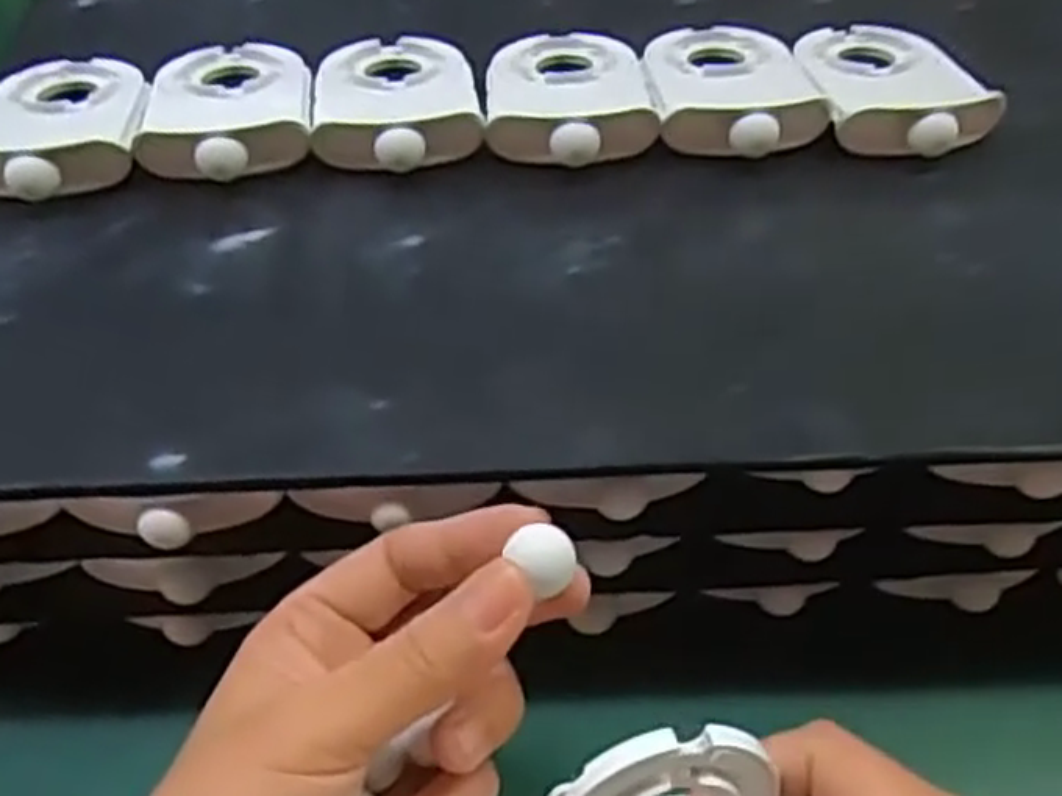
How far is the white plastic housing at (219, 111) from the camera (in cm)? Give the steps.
Edges: (139, 126), (310, 125)
Actual size ≈ 6.0 cm
Size in pixels = sqrt((310 - 139)^2 + (126 - 125)^2) = 171 px
Focal length ≈ 1110 px
Depth = focal length * actual size / size in pixels = 1110 * 6.0 / 171 = 38.9 cm
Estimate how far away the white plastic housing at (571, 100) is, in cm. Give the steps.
Edges: (485, 108), (655, 108)
Actual size ≈ 6.0 cm
Size in pixels = 655 - 485 = 170 px
Depth = focal length * actual size / size in pixels = 1110 * 6.0 / 170 = 39.2 cm
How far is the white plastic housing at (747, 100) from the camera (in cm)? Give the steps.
Edges: (652, 98), (824, 98)
Actual size ≈ 6.2 cm
Size in pixels = 824 - 652 = 172 px
Depth = focal length * actual size / size in pixels = 1110 * 6.2 / 172 = 40.0 cm
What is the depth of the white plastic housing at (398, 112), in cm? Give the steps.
Edges: (313, 117), (483, 117)
Actual size ≈ 6.1 cm
Size in pixels = 483 - 313 = 170 px
Depth = focal length * actual size / size in pixels = 1110 * 6.1 / 170 = 39.8 cm
